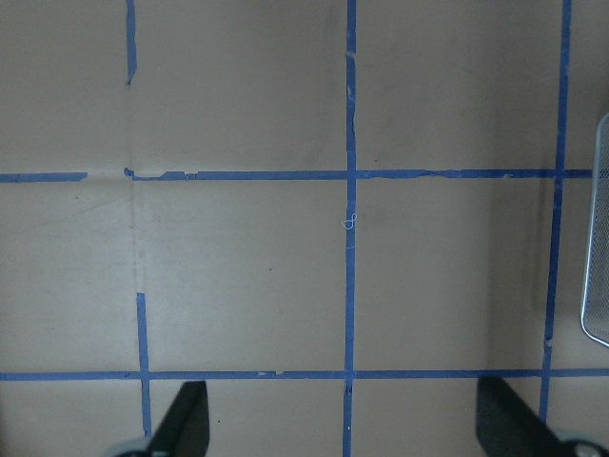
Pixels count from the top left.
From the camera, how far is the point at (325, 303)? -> 52.1 cm or so.
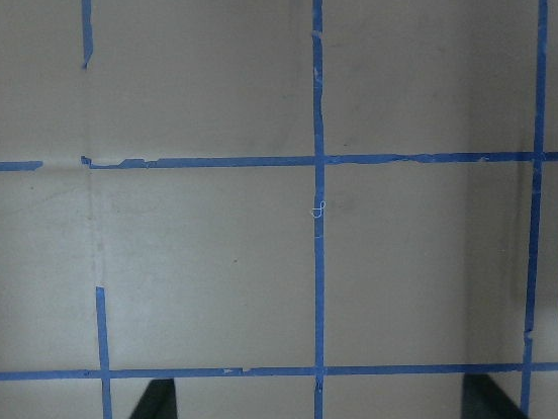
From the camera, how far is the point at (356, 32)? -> 49.5 cm or so.
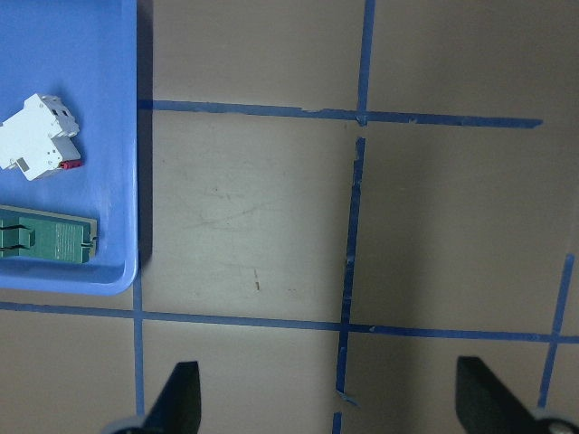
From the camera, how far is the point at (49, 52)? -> 42.6 cm or so.
